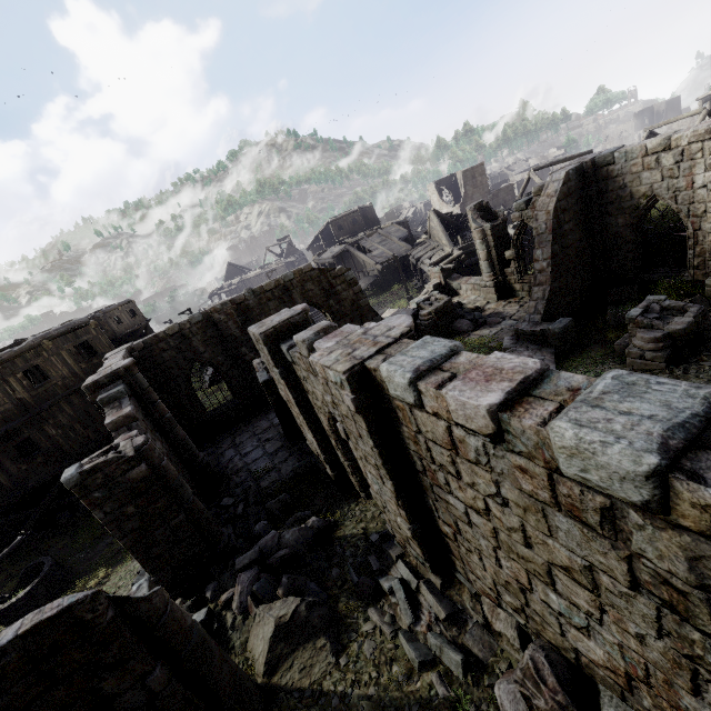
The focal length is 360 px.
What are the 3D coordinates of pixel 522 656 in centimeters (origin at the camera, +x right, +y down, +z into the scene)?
(211, 380, 450)

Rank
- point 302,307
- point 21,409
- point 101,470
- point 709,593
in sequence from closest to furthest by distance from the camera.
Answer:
point 709,593
point 101,470
point 302,307
point 21,409

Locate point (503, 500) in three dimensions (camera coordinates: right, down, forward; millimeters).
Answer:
(1531, 1497, 3670)

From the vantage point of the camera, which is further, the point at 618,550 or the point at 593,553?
the point at 593,553

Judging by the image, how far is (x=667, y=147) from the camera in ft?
39.2

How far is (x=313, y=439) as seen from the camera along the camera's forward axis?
10086 millimetres

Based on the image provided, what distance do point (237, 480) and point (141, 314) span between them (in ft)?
119

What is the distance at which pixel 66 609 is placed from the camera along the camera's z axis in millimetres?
3727

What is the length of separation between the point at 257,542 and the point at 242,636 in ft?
7.49

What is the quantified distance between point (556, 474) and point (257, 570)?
25.1ft

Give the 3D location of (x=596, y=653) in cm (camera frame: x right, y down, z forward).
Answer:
(251, 311, 371)

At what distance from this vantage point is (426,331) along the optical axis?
744 inches

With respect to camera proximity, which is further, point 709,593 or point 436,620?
point 436,620

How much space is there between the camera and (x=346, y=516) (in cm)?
977

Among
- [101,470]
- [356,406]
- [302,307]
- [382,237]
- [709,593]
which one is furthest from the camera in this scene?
[382,237]

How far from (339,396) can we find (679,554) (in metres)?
4.02

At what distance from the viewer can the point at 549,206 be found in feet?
45.3

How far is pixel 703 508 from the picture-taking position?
1.94 m

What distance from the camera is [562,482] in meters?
2.78

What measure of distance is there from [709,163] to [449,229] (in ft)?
87.5

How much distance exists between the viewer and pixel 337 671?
5953 mm

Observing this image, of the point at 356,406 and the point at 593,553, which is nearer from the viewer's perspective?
the point at 593,553

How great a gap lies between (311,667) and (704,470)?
6.83 metres
